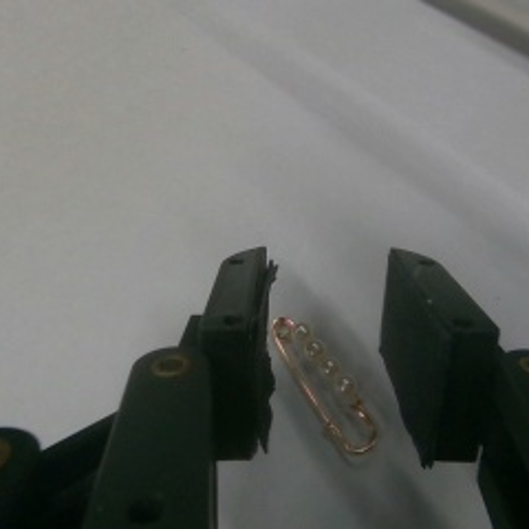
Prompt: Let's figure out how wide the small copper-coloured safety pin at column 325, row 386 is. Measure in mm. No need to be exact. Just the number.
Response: 11

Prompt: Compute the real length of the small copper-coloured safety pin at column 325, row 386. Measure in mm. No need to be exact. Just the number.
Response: 38

